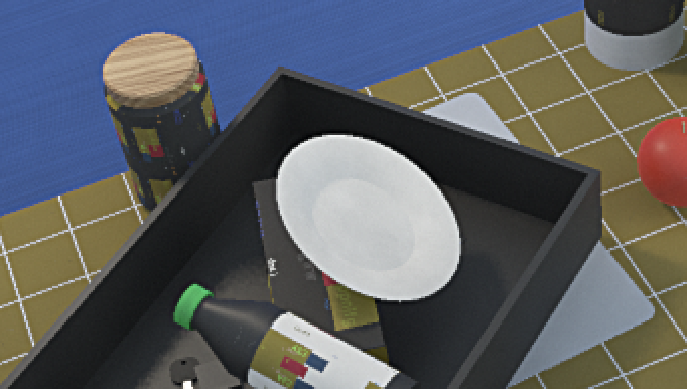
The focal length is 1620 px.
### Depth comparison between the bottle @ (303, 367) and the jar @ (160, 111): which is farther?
For the bottle @ (303, 367) versus the jar @ (160, 111), the deeper object is the jar.

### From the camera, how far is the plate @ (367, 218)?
Along the camera's viewing axis, the plate @ (367, 218) is 124 centimeters out.

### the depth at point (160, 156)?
The camera is separated from point (160, 156) by 132 centimeters.

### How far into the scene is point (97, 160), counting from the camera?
In camera coordinates, point (97, 160) has a depth of 173 centimeters.

